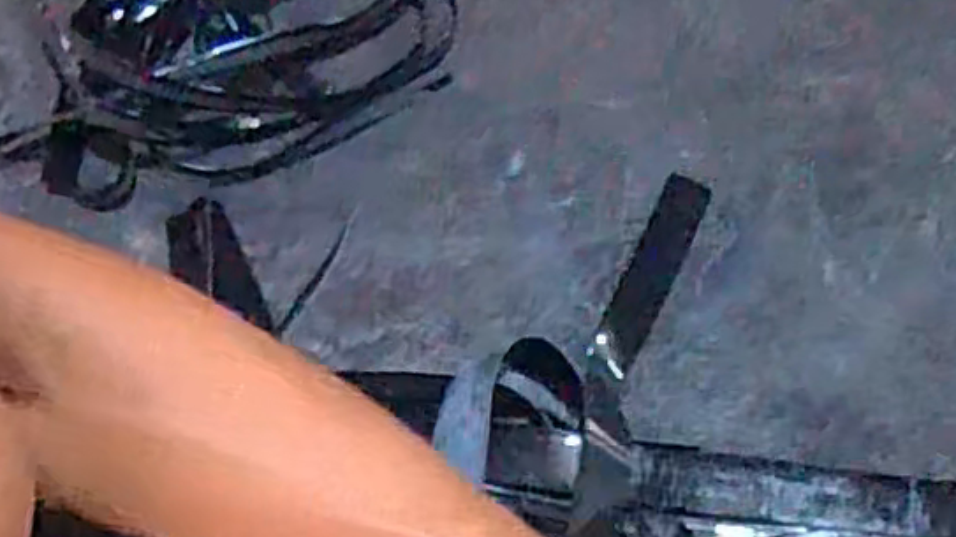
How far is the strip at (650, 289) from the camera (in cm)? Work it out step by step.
Endpoints: (695, 179), (604, 370)
Real size ≈ 11.4 cm
Size in the image = sqrt((695 - 604)^2 + (370 - 179)^2) = 212 px
Focal length ≈ 1050 px
Depth = focal length * real size / size in the image = 1050 * 11.4 / 212 = 56.5 cm
